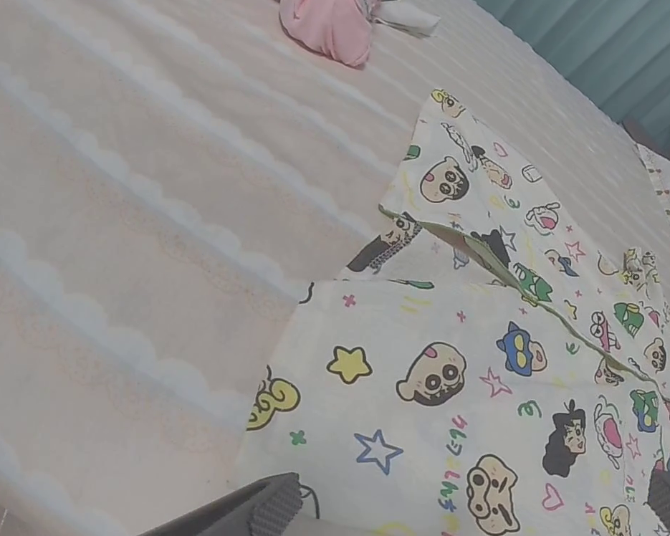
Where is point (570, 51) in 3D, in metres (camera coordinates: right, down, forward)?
(0.878, -0.928, 1.189)

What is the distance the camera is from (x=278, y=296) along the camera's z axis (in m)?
0.214

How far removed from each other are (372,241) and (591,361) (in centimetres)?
23.2

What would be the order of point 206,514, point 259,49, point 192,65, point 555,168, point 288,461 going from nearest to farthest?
1. point 206,514
2. point 288,461
3. point 192,65
4. point 259,49
5. point 555,168

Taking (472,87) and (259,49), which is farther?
(472,87)

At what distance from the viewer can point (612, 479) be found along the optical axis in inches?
8.19

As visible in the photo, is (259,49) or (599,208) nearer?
(259,49)

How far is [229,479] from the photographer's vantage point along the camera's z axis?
0.155 meters

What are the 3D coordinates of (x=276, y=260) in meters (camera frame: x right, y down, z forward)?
(-0.035, -0.005, 0.227)

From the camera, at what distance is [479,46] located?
0.699m

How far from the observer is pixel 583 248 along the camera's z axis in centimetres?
36.4

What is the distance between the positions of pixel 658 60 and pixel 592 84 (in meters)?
0.311

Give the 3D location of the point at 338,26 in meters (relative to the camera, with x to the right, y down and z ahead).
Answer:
(-0.011, -0.249, 0.362)

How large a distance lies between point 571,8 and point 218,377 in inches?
65.71

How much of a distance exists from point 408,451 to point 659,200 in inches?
40.46

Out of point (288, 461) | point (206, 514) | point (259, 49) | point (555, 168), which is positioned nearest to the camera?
point (206, 514)

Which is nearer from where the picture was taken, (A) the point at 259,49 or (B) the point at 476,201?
(B) the point at 476,201

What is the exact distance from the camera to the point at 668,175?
771mm

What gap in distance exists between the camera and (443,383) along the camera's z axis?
8.15 inches

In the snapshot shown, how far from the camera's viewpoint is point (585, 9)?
1.053 meters

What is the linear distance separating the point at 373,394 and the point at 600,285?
0.328m

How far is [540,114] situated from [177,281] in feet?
2.347

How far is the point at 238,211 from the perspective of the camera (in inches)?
9.32
